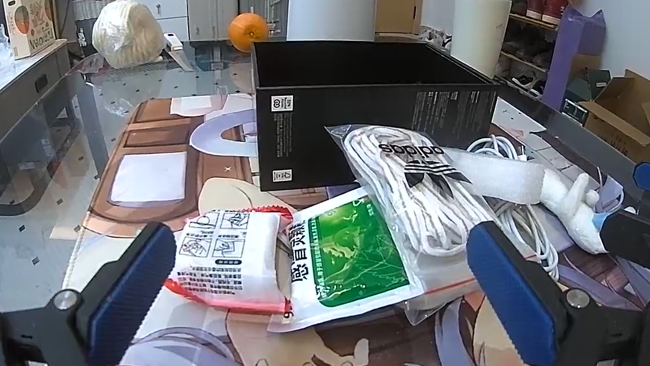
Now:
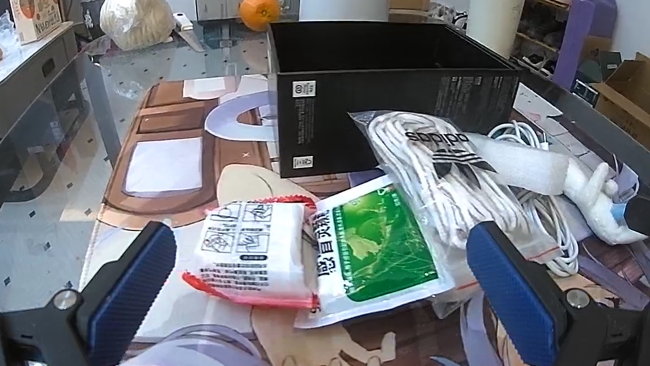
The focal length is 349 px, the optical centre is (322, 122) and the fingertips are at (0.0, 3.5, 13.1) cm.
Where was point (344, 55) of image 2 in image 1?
[322, 71]
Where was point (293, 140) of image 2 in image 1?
[272, 154]
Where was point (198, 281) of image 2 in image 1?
[175, 284]
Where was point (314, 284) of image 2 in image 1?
[287, 289]
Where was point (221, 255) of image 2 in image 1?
[198, 259]
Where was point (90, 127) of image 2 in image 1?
[81, 145]
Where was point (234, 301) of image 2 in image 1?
[210, 304]
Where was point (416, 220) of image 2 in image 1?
[389, 228]
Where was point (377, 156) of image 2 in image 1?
[352, 168]
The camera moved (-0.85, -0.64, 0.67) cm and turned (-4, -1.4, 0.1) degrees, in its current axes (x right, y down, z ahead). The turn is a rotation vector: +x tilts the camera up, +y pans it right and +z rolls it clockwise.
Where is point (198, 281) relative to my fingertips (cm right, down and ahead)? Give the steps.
Match in image 1: (175, 284)
Lens distortion: too large to triangulate
Estimated depth ≈ 13.8 cm
Right of the camera ≈ -5.6 cm
Down from the camera ≈ 7.1 cm
Offset = (right, down, depth) - fingertips = (-5.6, 7.1, 13.8) - (0.0, 3.5, 13.1) = (-5.6, 3.6, 0.7) cm
Is that point where the fingertips would close? no
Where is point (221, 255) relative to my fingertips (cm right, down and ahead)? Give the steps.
Match in image 1: (198, 259)
Lens distortion: too large to triangulate
Estimated depth ≈ 14.3 cm
Right of the camera ≈ -4.5 cm
Down from the camera ≈ 5.9 cm
Offset = (right, down, depth) - fingertips = (-4.5, 5.9, 14.3) - (0.0, 3.5, 13.1) = (-4.5, 2.4, 1.2) cm
Is that point where the fingertips would close? no
